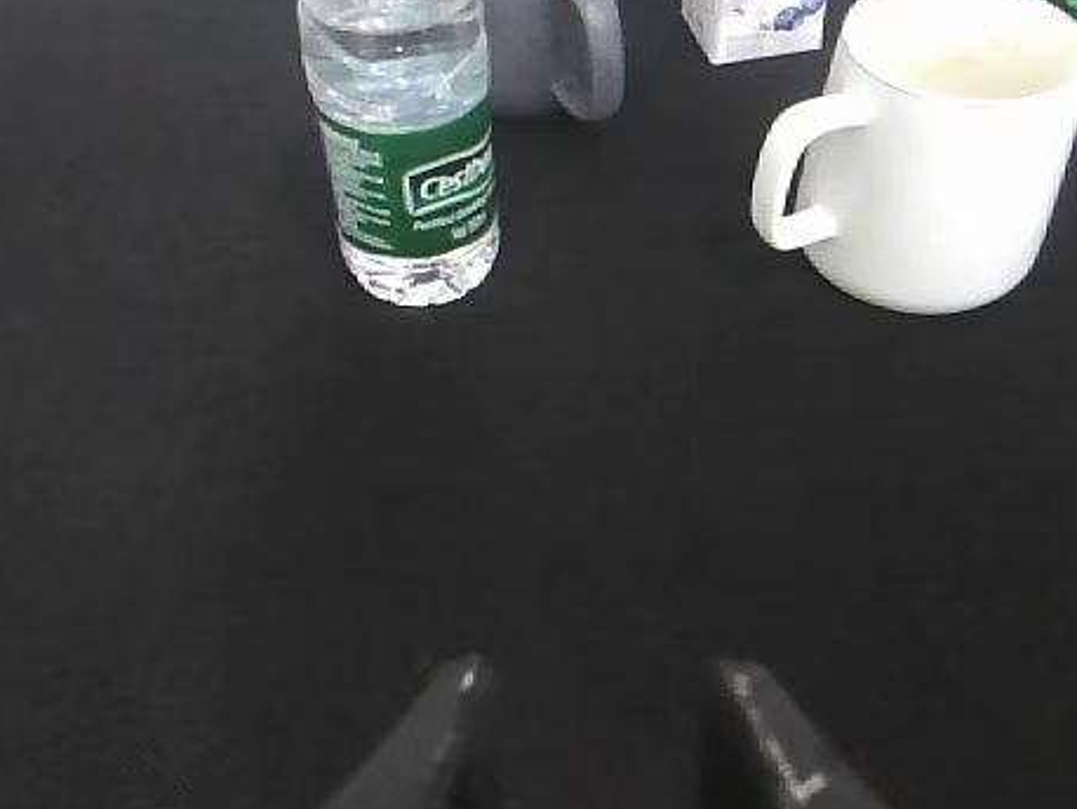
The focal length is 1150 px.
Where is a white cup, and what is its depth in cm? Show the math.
Position in the image: (946, 135)
Edge pixels: (804, 100), (1060, 185)
Span in pixels = √((1060 − 804)² + (185 − 100)²) = 270 px
Real span ≈ 9.4 cm
Depth = focal length × real span / span in pixels = 1150 × 9.4 / 270 = 40.0 cm
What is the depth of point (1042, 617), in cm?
32.8
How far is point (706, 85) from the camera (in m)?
0.516
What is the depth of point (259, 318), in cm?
41.1
